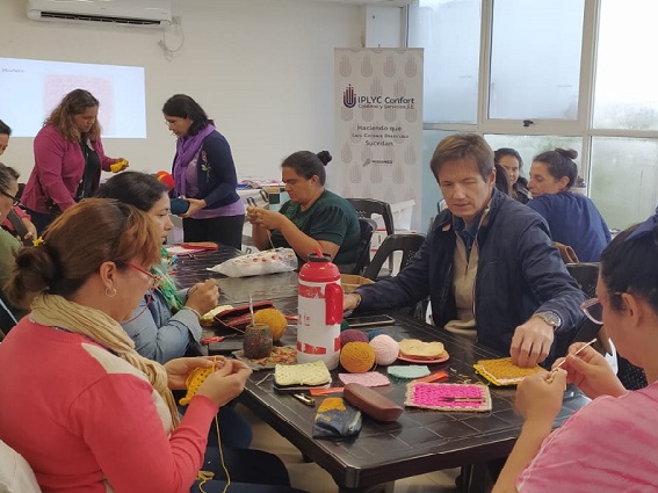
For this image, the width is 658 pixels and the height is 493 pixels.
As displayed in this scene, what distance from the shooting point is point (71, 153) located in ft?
14.3

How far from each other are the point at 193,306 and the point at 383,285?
24.5 inches

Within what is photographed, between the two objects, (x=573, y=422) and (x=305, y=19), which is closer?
(x=573, y=422)

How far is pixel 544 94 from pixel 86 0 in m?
3.97

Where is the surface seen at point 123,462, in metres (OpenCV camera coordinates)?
(-0.33, 0.35, 1.18)

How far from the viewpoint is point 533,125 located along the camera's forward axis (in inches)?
242

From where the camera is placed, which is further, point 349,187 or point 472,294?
point 349,187

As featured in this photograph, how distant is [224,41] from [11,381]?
632 cm

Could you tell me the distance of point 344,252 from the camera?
3497mm

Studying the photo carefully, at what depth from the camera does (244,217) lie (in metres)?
4.49

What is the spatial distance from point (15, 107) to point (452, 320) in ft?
17.2

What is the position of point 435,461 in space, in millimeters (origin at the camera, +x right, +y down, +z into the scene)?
(189, 379, 1283)

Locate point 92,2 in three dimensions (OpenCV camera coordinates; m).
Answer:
(-2.03, -2.09, 6.27)

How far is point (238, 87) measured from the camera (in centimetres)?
726

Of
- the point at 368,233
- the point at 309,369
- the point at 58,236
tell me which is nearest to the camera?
the point at 58,236

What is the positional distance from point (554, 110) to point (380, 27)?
8.05 ft

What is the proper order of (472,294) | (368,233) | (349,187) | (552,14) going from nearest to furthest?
(472,294)
(368,233)
(552,14)
(349,187)

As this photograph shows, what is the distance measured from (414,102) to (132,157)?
2691 mm

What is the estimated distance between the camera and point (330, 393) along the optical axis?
5.13ft

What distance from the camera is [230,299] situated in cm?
249

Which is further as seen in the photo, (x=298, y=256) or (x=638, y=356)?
(x=298, y=256)

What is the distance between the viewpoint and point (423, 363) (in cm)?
178

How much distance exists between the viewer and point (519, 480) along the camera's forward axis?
1059 millimetres
